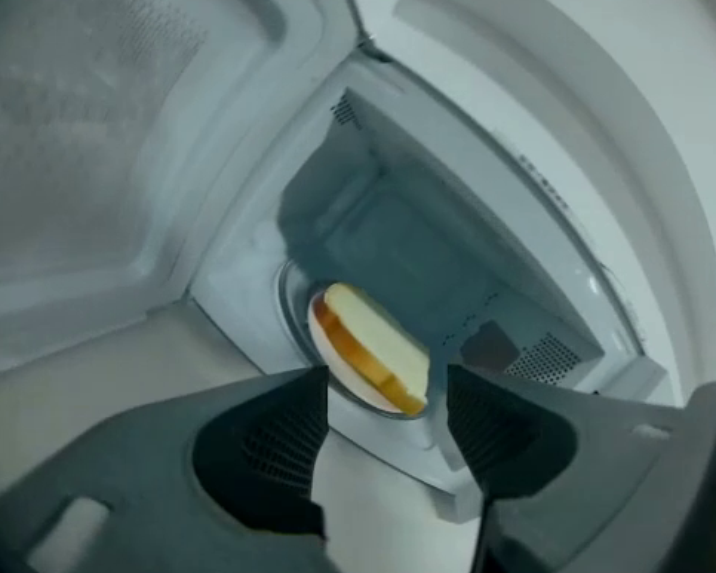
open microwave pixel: (414,239)
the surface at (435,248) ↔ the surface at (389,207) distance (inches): 4.3
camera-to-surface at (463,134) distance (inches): 4.0
